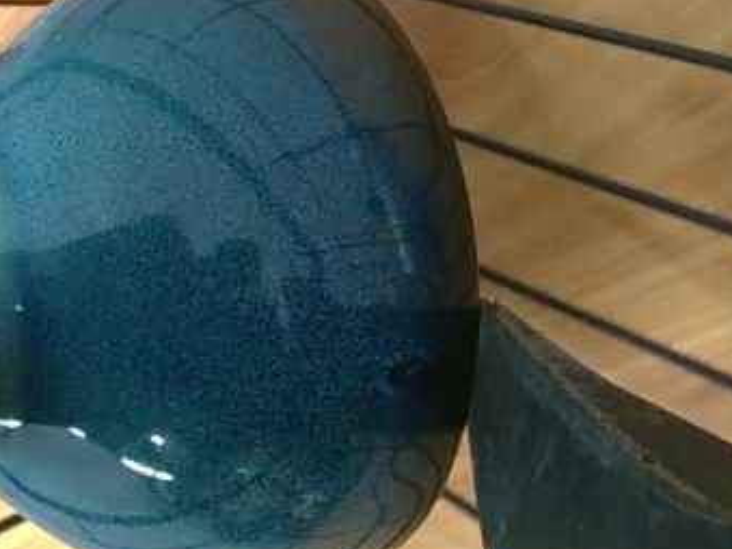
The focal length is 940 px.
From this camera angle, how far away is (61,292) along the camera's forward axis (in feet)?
0.41

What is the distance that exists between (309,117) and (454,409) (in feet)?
0.15

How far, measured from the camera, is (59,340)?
0.407 ft

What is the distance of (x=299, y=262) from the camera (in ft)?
0.42

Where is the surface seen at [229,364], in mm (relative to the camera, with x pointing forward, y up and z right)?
(126, -12, -19)

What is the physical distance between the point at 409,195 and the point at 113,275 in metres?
0.04

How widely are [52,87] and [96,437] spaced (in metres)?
0.05

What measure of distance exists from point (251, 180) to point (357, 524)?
0.05 metres

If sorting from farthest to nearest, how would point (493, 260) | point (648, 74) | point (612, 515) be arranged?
point (493, 260) → point (648, 74) → point (612, 515)

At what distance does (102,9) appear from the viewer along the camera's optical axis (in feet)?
0.45

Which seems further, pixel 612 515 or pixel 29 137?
pixel 29 137

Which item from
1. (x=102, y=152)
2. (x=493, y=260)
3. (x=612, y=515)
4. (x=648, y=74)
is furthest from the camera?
(x=493, y=260)

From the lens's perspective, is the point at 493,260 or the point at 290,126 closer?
the point at 290,126

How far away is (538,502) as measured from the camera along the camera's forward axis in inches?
4.11

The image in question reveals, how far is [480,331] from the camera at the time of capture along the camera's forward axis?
0.13 metres

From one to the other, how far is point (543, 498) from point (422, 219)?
0.05m

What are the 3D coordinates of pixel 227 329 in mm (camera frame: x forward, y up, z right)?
(126, -7, -19)

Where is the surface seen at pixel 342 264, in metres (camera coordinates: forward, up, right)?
(0.129, 0.001, -0.004)

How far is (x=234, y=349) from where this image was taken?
0.413 feet

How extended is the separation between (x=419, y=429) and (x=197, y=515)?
3.4cm

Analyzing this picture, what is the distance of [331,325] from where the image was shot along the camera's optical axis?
0.13m

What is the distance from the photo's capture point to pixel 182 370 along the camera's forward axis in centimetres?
12.5
